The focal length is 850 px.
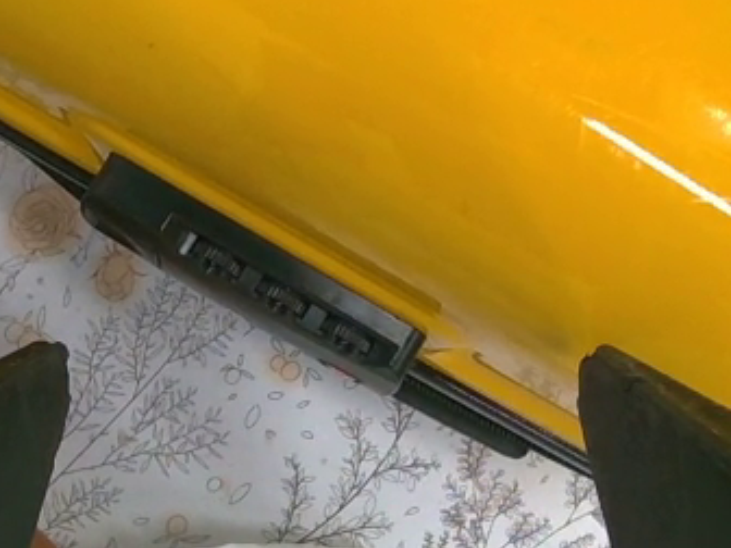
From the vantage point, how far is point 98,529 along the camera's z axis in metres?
0.344

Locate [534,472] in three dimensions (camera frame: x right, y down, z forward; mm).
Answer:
(72, 85, 364)

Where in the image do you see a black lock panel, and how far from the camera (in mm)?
(259, 299), 182 mm

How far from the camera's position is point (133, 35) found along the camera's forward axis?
0.490ft

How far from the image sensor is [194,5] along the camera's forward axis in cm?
14.5

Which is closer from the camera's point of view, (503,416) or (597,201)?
(597,201)

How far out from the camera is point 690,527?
4.15 inches

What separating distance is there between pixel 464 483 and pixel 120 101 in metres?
0.250

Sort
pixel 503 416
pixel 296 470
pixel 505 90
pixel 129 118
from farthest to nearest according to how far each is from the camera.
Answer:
pixel 296 470, pixel 503 416, pixel 129 118, pixel 505 90

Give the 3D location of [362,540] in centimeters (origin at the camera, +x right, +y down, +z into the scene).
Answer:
(-0.2, 11.1, 35.5)

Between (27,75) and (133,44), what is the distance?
3.4 cm

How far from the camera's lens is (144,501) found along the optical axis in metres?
0.347

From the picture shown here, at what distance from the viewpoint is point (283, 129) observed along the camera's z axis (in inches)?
6.00

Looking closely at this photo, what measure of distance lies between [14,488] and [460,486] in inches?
10.22

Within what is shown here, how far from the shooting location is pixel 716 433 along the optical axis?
0.336ft

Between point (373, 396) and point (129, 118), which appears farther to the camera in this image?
point (373, 396)

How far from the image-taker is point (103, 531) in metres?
0.344

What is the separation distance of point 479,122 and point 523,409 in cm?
9.7
